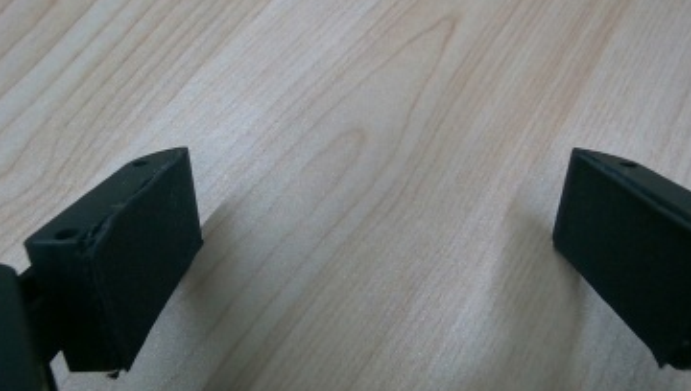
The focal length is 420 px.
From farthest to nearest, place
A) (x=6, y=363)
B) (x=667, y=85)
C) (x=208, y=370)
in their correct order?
(x=667, y=85), (x=208, y=370), (x=6, y=363)

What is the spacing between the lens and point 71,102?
0.112 metres

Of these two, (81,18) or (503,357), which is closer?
(503,357)

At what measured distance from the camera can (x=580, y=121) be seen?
11.1 cm

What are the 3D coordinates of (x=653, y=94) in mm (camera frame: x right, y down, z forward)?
(87, -28, 115)

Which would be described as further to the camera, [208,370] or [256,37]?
[256,37]

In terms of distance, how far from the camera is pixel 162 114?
0.111m

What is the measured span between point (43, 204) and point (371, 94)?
8.7 cm

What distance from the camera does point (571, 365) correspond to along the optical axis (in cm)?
8.9

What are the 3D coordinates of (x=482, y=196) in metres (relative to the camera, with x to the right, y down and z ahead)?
(0.034, 0.000, 0.103)

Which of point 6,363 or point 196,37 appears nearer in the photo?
point 6,363

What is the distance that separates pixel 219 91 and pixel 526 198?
0.086 m

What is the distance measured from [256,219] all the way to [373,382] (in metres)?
0.045

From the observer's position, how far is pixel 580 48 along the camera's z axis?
120 millimetres

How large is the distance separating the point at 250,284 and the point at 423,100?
0.065 meters

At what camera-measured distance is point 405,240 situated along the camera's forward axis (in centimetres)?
9.9

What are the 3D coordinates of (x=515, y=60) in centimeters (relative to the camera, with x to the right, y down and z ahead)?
(4.9, -3.9, 11.9)

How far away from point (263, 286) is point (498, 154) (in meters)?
0.067

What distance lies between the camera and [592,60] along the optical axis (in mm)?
119

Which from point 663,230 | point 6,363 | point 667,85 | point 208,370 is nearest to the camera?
point 6,363

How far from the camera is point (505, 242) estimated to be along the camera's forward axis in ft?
0.325

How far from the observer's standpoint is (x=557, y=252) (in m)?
0.098
